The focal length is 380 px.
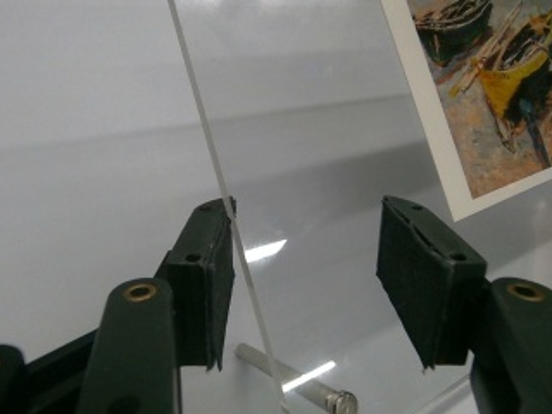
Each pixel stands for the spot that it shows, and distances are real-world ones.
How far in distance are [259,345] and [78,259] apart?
0.089 metres

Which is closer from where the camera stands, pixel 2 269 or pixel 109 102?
pixel 2 269

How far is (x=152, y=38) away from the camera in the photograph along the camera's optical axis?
29.3 centimetres

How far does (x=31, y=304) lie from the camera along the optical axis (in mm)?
148

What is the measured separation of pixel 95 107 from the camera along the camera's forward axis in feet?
0.750

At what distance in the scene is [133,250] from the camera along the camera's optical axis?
0.174m

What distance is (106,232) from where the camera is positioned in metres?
0.177

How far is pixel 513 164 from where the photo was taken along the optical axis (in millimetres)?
146

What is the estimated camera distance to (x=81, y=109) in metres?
0.224

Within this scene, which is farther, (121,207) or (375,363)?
(121,207)

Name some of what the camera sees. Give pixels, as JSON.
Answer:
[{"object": "metal pin", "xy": [299, 385]}]

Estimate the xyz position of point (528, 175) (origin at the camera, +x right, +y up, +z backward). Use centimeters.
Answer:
(10.2, 1.3, -15.2)

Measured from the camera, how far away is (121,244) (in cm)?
17.4

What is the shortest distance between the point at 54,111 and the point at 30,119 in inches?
0.56

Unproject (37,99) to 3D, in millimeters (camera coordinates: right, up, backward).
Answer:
(-144, 65, -221)

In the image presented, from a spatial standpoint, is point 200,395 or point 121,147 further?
point 121,147

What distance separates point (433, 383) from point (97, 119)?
227 millimetres

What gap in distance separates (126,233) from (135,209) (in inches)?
0.61
